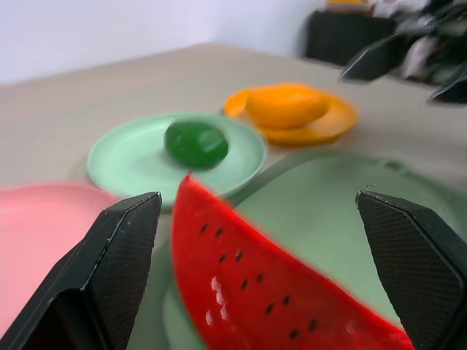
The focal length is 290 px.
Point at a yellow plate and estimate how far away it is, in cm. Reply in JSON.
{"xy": [341, 118], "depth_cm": 41.7}
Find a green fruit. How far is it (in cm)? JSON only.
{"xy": [197, 145], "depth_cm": 30.2}
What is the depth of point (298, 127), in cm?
38.5
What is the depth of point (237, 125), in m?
0.373
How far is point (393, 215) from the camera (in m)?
0.078
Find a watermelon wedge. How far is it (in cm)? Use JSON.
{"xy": [224, 292], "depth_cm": 15.1}
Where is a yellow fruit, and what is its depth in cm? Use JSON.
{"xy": [284, 106], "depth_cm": 37.6}
